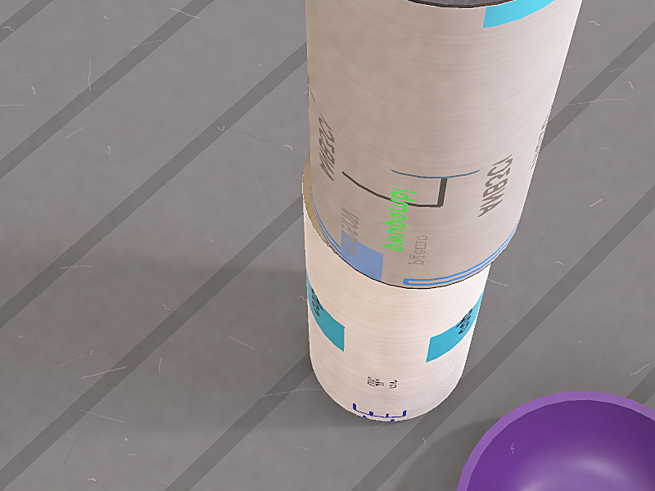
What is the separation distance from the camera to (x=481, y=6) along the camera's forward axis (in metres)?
0.239

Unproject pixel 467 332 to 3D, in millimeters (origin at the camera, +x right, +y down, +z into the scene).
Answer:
(42, 26, 432)

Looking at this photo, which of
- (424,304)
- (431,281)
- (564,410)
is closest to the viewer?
(431,281)

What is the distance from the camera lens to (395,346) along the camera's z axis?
41.1 cm

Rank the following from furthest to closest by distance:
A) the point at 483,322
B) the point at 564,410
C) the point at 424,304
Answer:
the point at 483,322 → the point at 564,410 → the point at 424,304

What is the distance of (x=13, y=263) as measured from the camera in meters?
0.507

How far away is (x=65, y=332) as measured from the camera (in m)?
0.497

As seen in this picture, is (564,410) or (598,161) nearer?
(564,410)

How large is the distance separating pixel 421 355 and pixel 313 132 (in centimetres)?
12.1

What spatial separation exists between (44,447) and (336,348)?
114mm

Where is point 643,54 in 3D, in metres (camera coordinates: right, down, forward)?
(0.118, -0.071, 0.540)

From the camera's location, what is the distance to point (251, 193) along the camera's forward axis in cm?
51.8

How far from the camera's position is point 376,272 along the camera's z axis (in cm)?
35.0

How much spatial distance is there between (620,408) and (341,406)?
0.299ft

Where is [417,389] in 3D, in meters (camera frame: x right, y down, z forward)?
(0.028, 0.045, 0.450)

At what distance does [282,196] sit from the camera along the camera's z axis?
517mm

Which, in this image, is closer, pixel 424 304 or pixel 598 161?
pixel 424 304

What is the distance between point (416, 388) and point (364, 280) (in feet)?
0.288

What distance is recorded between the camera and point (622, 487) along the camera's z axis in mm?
470

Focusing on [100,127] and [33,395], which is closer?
[33,395]

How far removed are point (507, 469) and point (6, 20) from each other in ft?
0.826

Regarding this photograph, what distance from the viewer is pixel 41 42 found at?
543 mm

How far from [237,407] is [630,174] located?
6.46 inches
